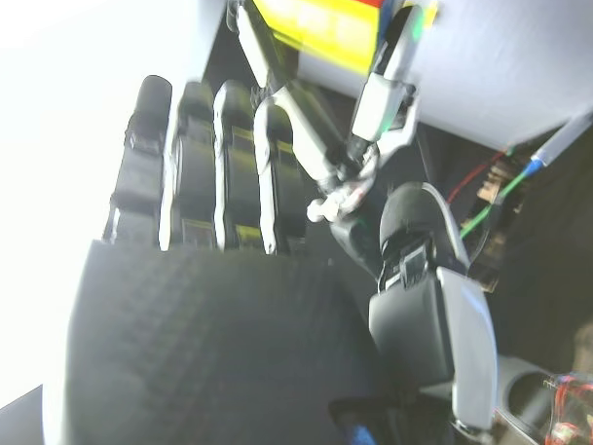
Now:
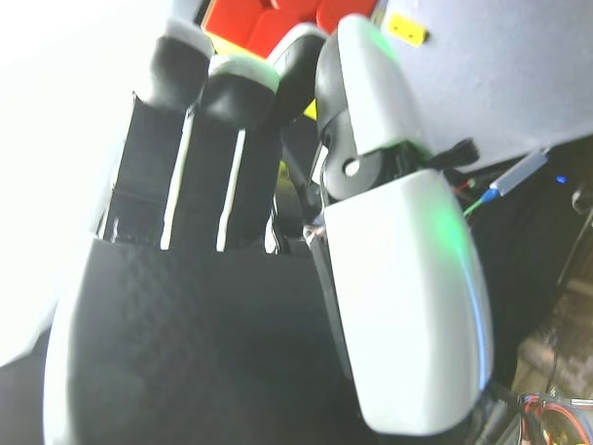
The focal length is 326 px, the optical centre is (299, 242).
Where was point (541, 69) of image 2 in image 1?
[561, 32]
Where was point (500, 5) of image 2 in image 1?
out of view
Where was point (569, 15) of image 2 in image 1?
out of view
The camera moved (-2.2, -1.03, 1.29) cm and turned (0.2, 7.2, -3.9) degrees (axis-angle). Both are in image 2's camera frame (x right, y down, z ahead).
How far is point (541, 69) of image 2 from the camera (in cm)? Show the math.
Match in image 1: (561, 32)
Lens distortion: too large to triangulate
Estimated depth ~ 36.7 cm
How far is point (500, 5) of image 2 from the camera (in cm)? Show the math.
Match in image 1: out of view, so can't triangulate
Estimated depth ~ 30.4 cm
